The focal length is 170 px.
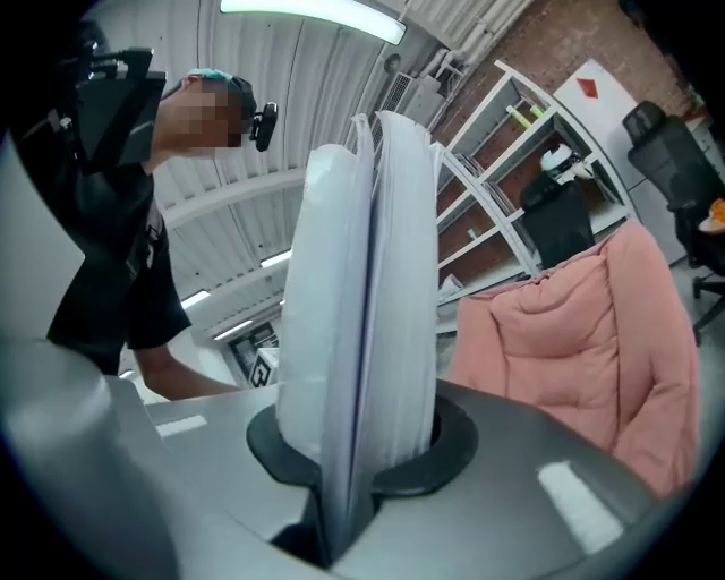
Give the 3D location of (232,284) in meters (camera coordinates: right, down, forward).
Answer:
(-2.691, -0.013, 3.024)

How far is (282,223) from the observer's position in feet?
8.64

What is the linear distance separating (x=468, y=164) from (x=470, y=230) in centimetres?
76.5

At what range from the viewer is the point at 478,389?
439mm

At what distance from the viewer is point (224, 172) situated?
128.9 cm

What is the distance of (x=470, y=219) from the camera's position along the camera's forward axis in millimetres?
2001

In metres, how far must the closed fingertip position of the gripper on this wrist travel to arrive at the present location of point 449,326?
2.67

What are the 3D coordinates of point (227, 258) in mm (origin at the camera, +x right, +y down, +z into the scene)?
(-2339, -461, 2464)

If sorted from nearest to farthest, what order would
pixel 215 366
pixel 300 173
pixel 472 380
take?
pixel 472 380
pixel 300 173
pixel 215 366

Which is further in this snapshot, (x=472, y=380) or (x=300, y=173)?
(x=300, y=173)

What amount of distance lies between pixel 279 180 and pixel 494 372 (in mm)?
2351

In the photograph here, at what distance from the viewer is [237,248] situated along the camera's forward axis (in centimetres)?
243.4

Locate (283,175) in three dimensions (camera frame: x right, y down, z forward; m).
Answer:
(-0.930, -1.301, 1.691)

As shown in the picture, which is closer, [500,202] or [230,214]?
[500,202]

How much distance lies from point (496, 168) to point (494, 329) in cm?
143.4

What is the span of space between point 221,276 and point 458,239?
4.20 m

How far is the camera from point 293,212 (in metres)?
2.56

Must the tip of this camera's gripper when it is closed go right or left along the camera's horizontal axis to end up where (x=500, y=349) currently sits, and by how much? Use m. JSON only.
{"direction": "right", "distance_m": 0.466}

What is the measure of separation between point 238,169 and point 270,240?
1567mm

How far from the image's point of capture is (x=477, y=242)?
60.63 inches

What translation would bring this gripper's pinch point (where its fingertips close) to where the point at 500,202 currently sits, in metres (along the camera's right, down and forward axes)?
(1.418, -0.911, 1.260)

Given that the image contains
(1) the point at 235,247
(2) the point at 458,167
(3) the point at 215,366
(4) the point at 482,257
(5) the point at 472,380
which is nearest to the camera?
(5) the point at 472,380

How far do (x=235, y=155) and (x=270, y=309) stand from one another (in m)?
4.49

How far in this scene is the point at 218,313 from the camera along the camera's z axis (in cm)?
372.7

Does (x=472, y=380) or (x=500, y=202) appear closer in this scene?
(x=472, y=380)

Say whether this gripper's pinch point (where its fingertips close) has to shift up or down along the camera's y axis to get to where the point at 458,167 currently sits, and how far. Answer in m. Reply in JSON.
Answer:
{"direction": "up", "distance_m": 1.153}

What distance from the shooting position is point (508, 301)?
449mm
